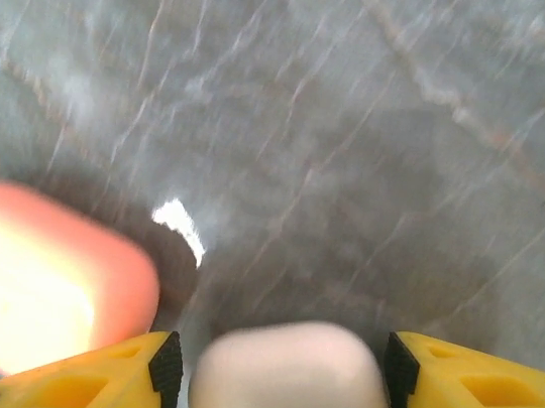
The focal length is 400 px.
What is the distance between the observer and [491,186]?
8.4 cm

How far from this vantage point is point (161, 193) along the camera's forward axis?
4.05 inches

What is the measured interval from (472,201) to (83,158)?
0.098 m

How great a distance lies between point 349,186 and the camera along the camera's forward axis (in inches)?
3.60

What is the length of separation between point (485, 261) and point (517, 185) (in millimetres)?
18

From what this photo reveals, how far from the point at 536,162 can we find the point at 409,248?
32mm

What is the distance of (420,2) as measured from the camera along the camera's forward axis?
8.3cm

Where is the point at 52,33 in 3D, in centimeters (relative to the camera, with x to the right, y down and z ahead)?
(-5.8, -4.5, 10.5)

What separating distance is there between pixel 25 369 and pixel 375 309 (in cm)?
8.6

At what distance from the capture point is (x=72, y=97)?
106mm

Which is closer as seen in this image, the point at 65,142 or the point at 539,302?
the point at 539,302

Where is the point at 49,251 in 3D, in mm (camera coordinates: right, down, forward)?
(-51, 11, 90)

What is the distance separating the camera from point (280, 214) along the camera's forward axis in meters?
0.096

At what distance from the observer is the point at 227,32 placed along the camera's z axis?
0.308ft

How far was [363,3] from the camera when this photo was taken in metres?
0.086
